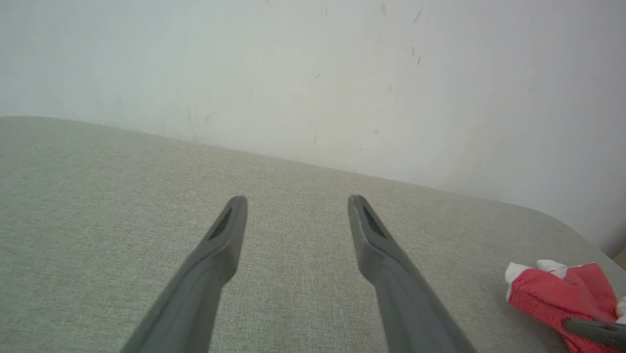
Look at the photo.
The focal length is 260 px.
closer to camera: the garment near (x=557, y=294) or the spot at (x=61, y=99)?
garment near (x=557, y=294)
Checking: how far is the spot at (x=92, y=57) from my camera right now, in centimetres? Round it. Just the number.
47
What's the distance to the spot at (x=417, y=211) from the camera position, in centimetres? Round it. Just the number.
38
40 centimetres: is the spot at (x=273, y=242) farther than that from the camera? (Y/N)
N.
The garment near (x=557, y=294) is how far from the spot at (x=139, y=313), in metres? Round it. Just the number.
0.33
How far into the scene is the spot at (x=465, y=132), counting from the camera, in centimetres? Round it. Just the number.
58
